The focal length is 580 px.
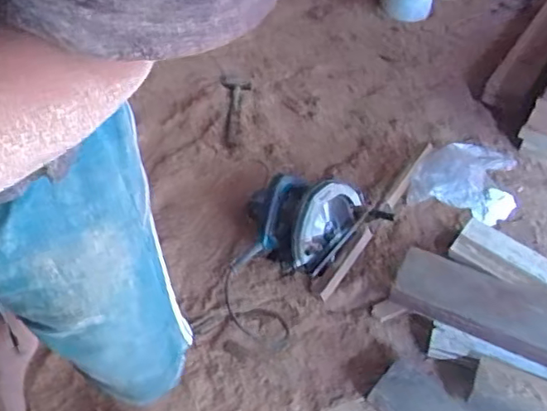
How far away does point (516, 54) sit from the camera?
1.527m

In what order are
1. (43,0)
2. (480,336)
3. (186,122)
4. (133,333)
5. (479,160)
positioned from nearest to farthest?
(43,0) → (133,333) → (480,336) → (479,160) → (186,122)

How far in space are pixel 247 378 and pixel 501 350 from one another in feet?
1.468

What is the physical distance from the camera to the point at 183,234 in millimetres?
1322

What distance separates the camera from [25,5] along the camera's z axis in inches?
9.27

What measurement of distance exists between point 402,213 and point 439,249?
13.0 cm

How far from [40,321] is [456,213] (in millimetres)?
923

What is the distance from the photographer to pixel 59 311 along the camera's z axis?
578 mm

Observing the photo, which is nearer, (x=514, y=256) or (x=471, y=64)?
(x=514, y=256)

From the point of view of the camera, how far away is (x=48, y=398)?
110.5 cm

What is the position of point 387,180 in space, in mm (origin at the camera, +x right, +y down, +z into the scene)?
(264, -58, 1346)

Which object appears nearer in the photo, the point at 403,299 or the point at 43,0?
the point at 43,0

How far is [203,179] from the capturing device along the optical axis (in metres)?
1.386

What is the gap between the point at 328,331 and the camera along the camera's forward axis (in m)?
1.132

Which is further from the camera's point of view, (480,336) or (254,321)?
(254,321)

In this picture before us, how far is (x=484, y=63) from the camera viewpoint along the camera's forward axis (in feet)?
5.427

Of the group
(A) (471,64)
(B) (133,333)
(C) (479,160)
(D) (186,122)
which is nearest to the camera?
(B) (133,333)

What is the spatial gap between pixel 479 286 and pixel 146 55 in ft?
2.886

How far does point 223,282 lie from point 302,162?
0.397 m

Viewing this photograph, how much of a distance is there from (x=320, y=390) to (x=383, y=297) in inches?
8.58

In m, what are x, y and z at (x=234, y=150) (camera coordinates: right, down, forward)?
(-0.096, -0.136, 1.434)

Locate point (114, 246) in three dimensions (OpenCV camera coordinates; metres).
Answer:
(-0.149, 0.038, 0.546)

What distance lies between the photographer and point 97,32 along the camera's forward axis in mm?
243
